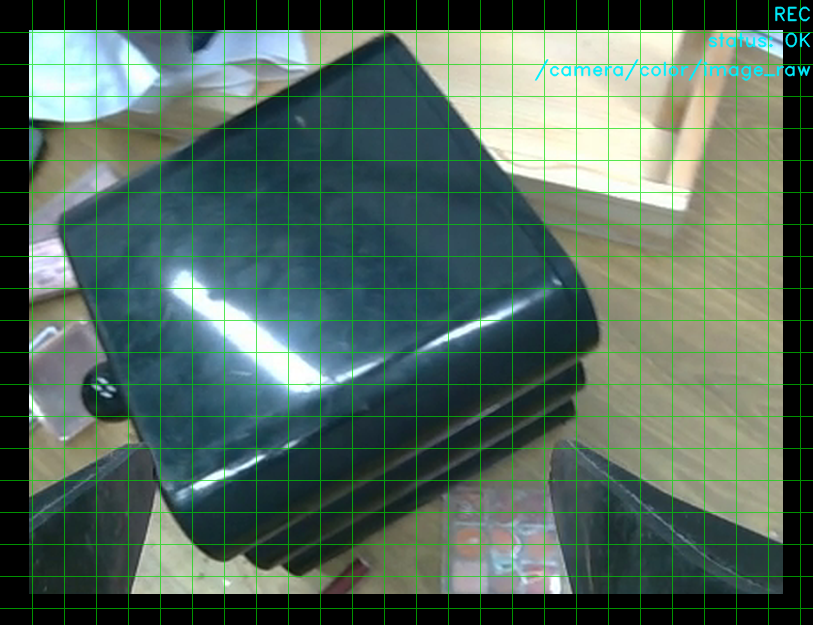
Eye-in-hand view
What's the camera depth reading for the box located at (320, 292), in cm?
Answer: Its depth is about 29.2cm.
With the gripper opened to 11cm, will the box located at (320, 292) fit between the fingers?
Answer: No.
